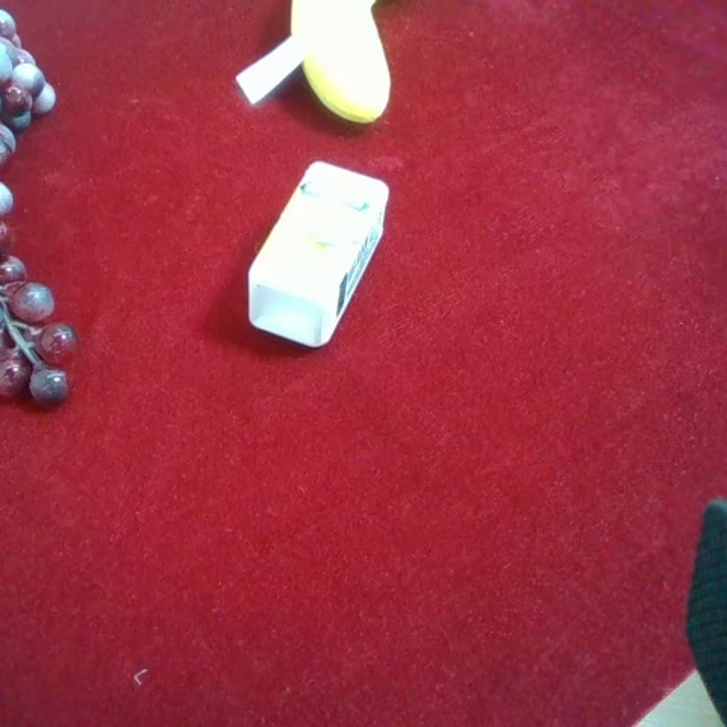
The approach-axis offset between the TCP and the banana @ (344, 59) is 438 millimeters.
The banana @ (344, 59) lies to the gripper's right.
